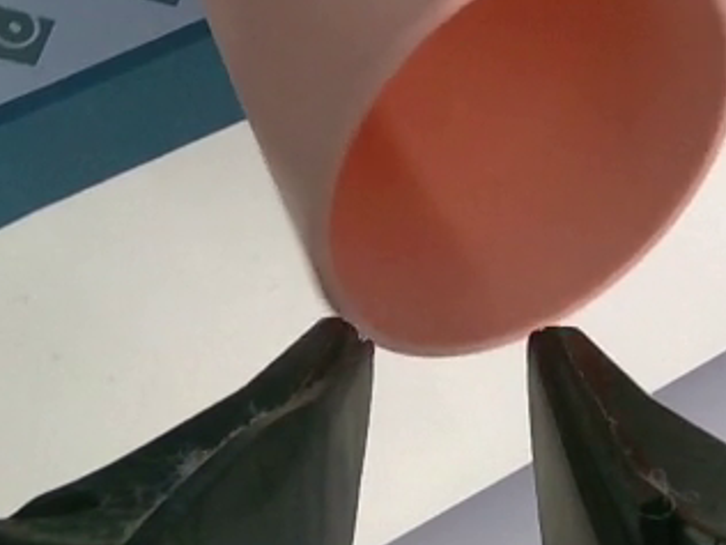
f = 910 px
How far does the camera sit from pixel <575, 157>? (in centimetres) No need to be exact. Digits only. 19
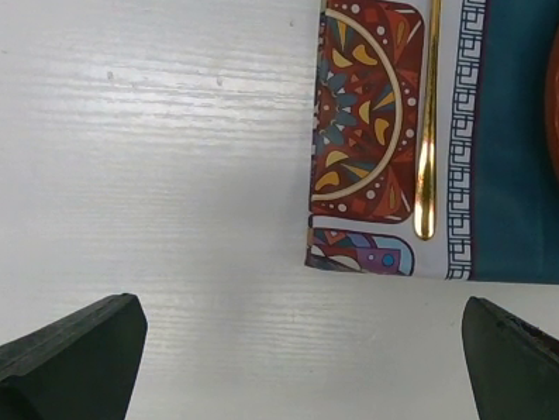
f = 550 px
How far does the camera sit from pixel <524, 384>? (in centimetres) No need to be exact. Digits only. 10
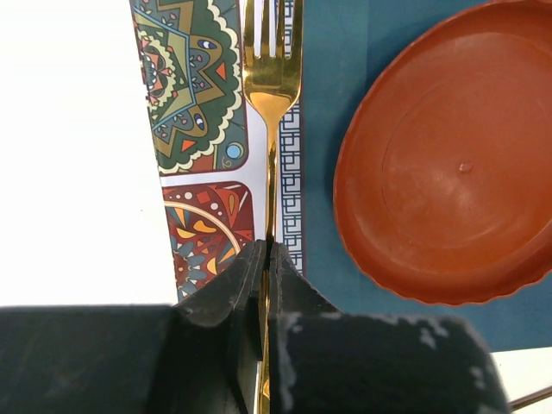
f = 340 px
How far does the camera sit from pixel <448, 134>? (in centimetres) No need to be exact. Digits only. 20
